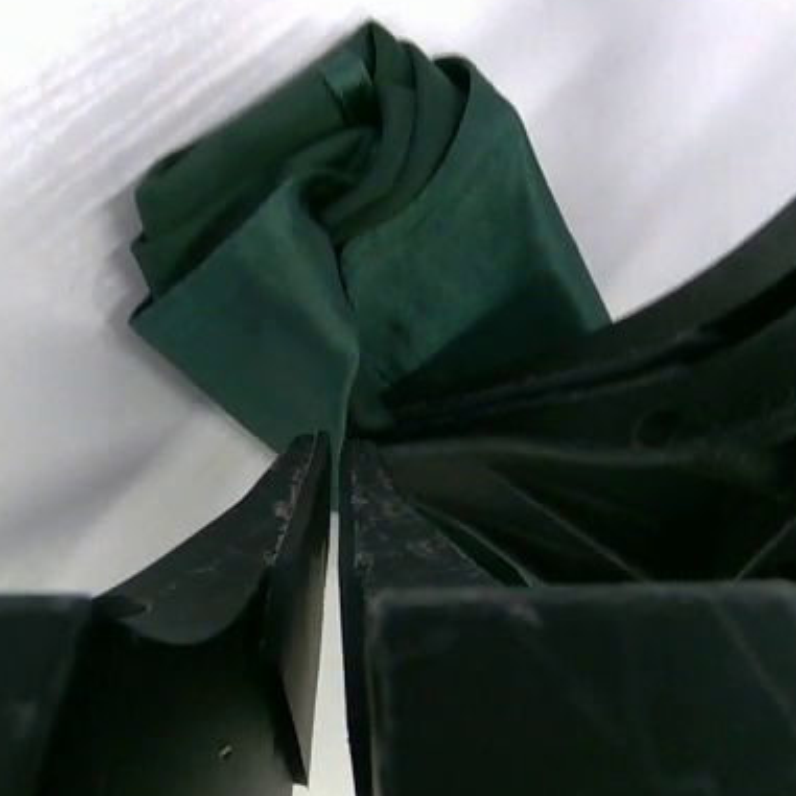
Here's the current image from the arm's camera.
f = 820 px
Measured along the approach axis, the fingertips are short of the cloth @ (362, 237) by 0.048 meters.
